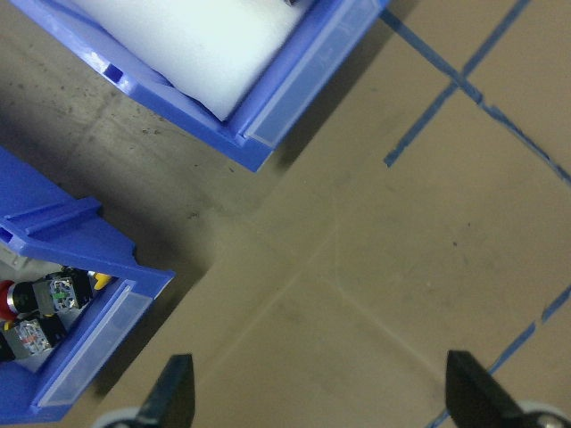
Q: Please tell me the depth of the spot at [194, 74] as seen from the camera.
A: 38.3 cm
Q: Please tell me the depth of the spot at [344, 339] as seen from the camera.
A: 44.4 cm
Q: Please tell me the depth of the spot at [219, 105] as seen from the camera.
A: 38.7 cm
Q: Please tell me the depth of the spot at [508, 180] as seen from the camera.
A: 40.9 cm
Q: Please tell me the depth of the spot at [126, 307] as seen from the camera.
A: 37.3 cm
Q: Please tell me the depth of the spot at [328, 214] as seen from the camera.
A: 41.9 cm
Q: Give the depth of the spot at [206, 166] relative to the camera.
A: 41.2 cm
